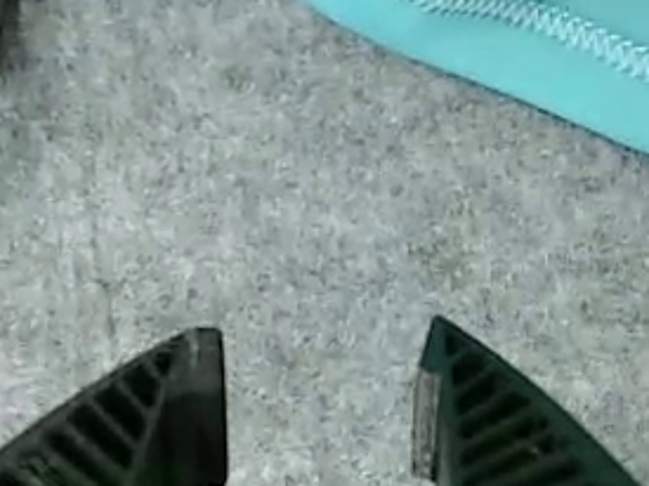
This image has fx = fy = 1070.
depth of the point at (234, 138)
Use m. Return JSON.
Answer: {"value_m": 0.220}
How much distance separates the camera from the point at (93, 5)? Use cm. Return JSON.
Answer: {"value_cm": 21.6}
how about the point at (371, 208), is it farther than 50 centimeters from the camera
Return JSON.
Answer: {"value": false}
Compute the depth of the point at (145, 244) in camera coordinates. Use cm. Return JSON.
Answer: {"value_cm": 22.6}
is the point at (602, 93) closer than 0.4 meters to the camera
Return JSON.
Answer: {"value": true}
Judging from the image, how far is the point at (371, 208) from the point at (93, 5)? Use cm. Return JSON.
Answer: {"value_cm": 7.1}
